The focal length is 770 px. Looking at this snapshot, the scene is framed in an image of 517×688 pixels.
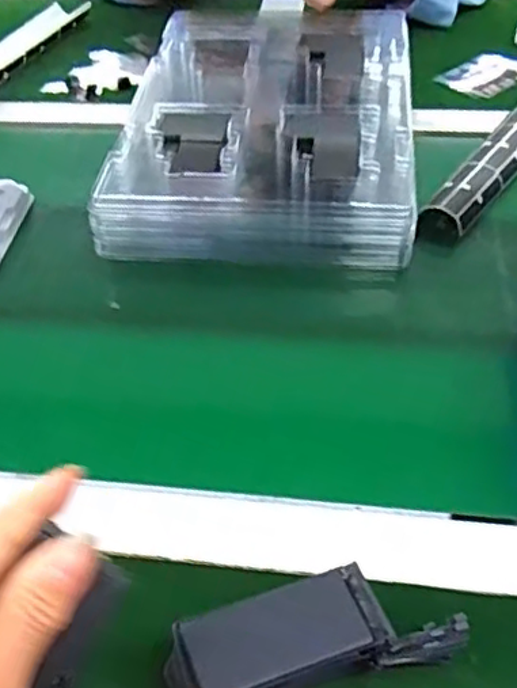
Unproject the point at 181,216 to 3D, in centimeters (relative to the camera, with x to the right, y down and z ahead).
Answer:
(-5.8, -9.5, 57.3)

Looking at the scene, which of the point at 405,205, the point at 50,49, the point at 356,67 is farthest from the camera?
the point at 50,49

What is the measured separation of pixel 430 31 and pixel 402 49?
180mm

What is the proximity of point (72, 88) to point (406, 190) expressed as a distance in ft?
1.281

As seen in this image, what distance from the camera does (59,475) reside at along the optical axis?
277 mm

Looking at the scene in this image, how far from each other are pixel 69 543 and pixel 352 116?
0.478 metres

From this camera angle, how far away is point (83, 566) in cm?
24.8

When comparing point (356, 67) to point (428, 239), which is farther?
point (356, 67)

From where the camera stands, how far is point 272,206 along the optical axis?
0.578 metres

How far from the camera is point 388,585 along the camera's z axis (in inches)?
14.47

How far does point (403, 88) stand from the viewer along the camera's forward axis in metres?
0.656

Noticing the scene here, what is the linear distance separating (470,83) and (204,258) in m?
0.379

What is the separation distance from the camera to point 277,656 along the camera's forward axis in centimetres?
30.6

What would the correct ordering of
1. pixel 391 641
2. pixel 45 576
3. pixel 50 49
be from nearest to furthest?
pixel 45 576
pixel 391 641
pixel 50 49

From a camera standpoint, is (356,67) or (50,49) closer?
(356,67)

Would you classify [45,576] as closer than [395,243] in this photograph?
Yes

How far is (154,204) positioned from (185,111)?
0.401ft

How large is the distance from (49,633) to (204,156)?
1.429ft

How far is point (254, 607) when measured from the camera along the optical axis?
1.045 feet

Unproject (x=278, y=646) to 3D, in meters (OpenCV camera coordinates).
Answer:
(0.008, 0.124, 0.309)

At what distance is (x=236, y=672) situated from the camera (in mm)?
301

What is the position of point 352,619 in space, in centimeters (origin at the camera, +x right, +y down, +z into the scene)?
(3.9, 11.5, 31.5)

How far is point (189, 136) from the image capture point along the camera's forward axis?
2.041 ft
